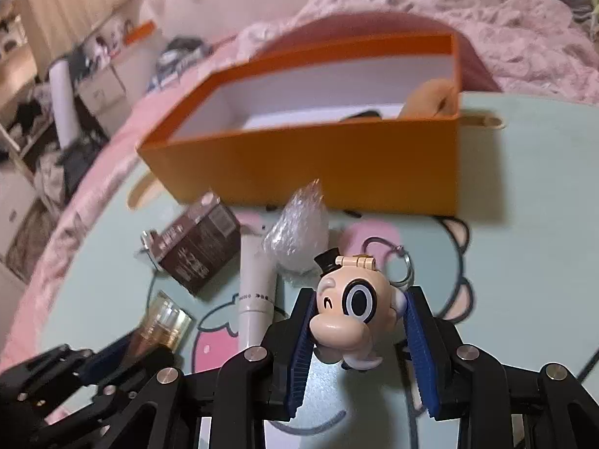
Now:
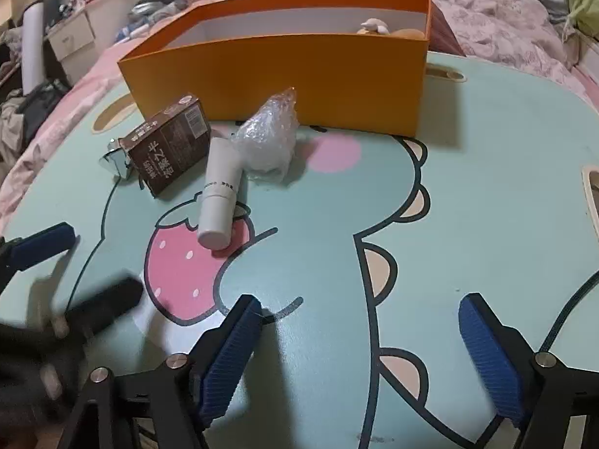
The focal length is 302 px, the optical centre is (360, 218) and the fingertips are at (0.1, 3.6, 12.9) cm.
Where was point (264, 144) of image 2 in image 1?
[293, 254]
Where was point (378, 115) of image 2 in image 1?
[415, 196]
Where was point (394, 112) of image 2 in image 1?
[432, 194]
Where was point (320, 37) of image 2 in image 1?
[344, 126]
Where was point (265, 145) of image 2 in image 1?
[295, 254]
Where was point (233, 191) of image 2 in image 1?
[269, 301]
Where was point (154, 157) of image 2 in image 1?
[186, 262]
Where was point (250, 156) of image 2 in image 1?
[283, 260]
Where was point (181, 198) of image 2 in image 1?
[219, 299]
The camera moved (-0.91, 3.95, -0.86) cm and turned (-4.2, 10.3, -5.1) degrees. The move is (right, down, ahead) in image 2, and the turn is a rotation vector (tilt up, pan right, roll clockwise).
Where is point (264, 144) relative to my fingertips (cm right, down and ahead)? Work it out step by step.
Match in image 1: (293, 254)
Lens distortion: small
Without the rotation = (293, 254) rotated by (4.2, -10.3, 5.1) degrees = (231, 224)
Disparity in y = 224 - 144 = 80 px
Pixels from centre = 224 - 218 = 6 px
Depth = (focal length * move down - pixels from centre * move ahead) / disparity = (302 * 3.95 - 6 * (-0.86)) / 80 = (1192.9 - (-5.16)) / 80 = 1198.06 / 80 = 15.0 cm
Right of the camera ≈ -5.1 cm
Down from the camera ≈ -3.9 cm
Offset = (right, down, depth) - fingertips = (-5.1, -3.9, 15.0) - (0.1, 3.6, 12.9) = (-5.2, -7.5, 2.1) cm
If I closed now, would that point be between the fingertips? no
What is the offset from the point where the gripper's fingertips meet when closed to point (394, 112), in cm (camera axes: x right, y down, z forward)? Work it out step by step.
Match in image 1: (432, 194)
Lens distortion: too large to triangulate
Depth by eye ≈ 16.6 cm
Right of the camera ≈ 1.9 cm
Down from the camera ≈ -6.1 cm
Offset = (right, down, depth) - fingertips = (1.9, -6.1, 16.6) - (0.1, 3.6, 12.9) = (1.8, -9.7, 3.7) cm
If I closed now, would that point be between the fingertips? no
